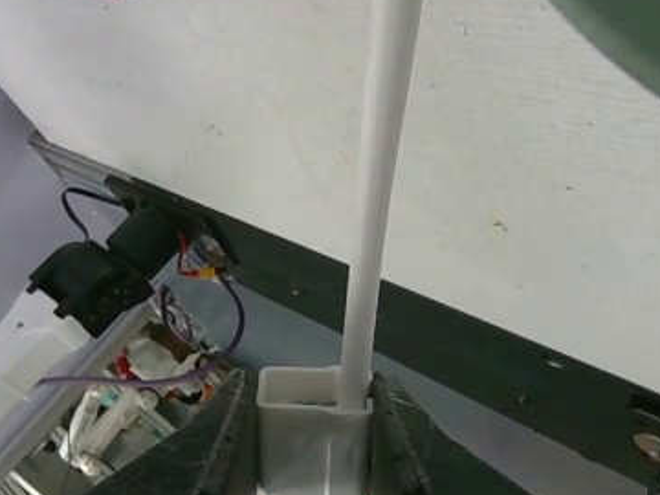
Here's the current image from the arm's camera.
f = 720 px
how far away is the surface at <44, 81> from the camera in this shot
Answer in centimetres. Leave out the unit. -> 70.2
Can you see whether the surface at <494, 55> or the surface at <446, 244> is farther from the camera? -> surface at <446, 244>
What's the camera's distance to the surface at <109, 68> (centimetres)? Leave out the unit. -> 56.2
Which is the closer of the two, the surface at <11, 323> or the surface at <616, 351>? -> surface at <616, 351>
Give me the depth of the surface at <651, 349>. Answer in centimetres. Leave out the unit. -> 35.6
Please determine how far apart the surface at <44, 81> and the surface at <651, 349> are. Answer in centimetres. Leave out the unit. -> 59.4
